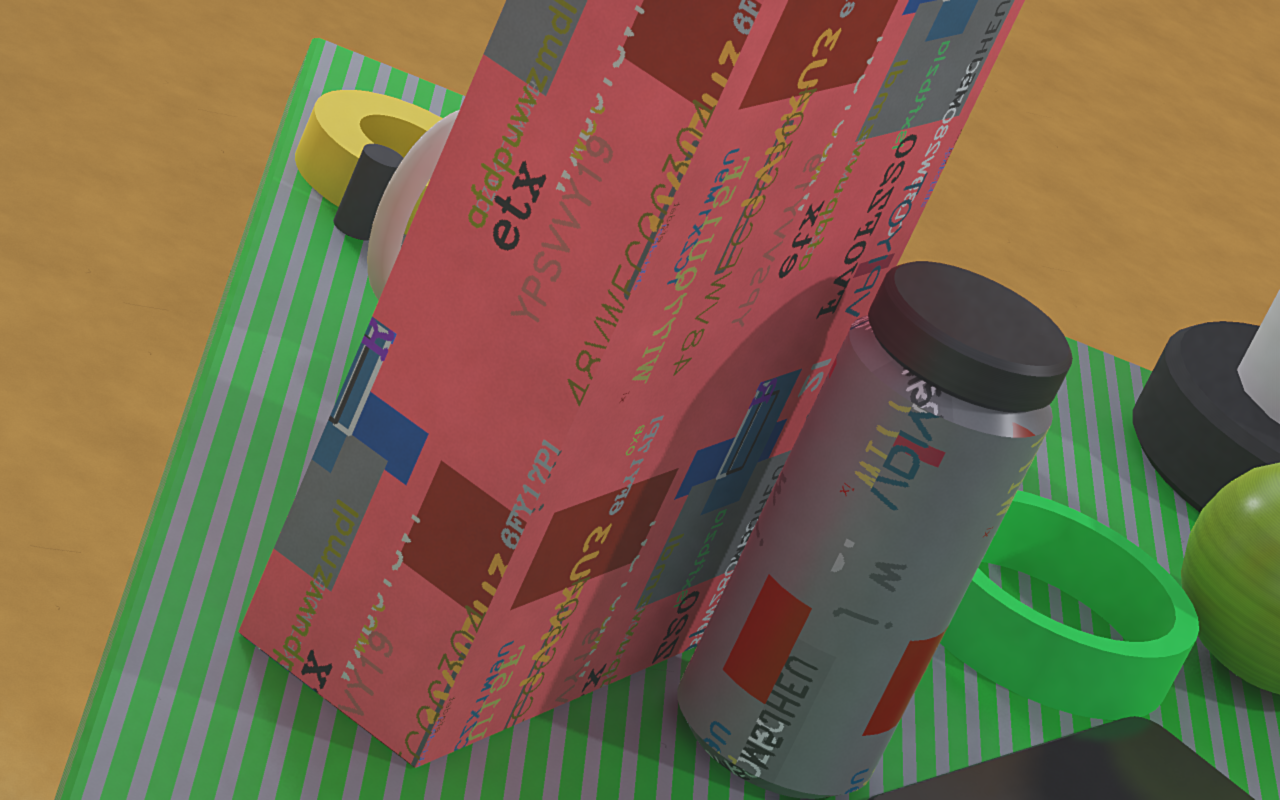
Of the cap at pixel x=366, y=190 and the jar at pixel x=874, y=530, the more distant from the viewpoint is the cap.
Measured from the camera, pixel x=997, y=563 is 1350 mm away.
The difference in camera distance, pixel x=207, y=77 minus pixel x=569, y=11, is 2042 mm.
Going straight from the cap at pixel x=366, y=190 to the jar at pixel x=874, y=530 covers 301 mm.
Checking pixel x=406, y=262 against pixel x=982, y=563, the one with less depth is pixel x=406, y=262.
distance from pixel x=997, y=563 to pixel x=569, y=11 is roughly 373 mm
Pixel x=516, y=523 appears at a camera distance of 1071 mm.
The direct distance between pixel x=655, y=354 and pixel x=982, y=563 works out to 300 mm.
